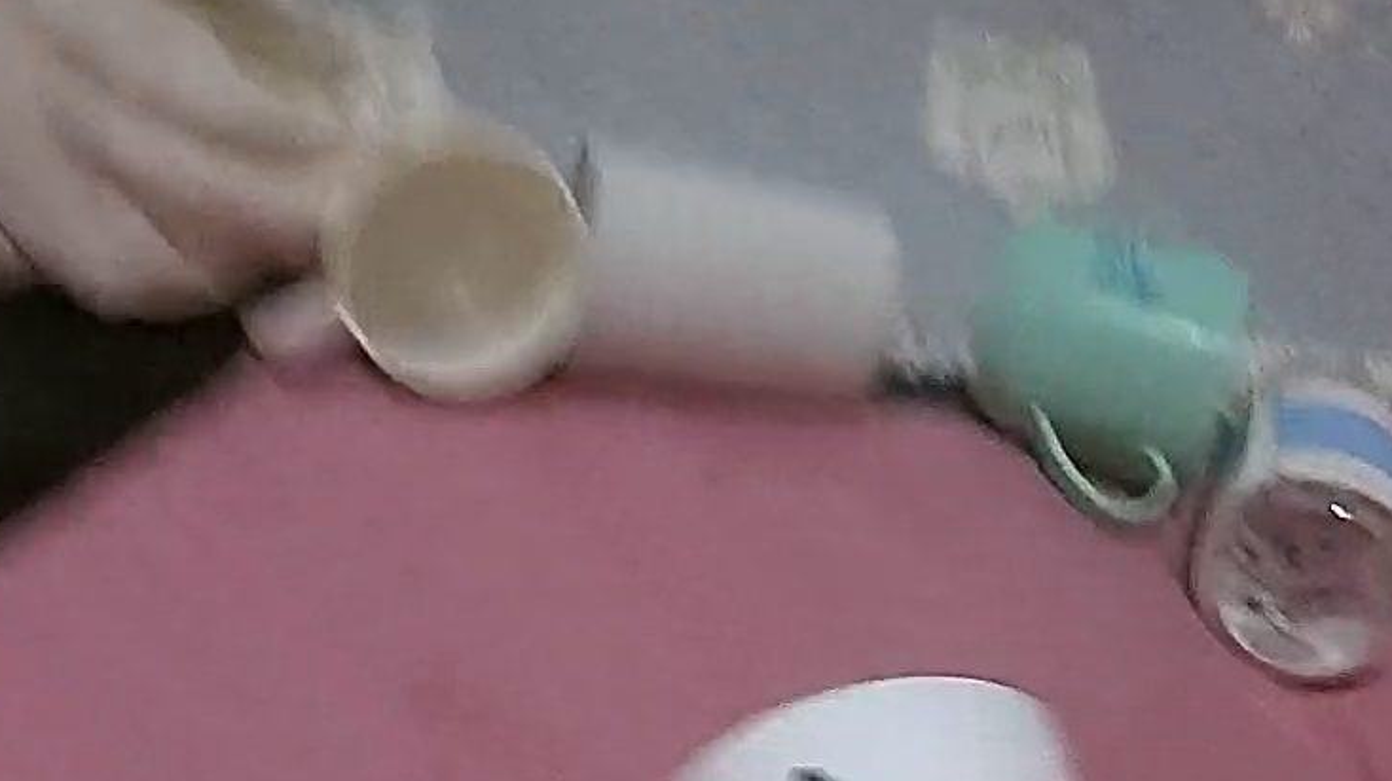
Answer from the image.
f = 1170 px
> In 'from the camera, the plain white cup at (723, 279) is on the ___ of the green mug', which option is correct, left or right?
left
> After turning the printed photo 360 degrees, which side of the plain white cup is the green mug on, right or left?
right
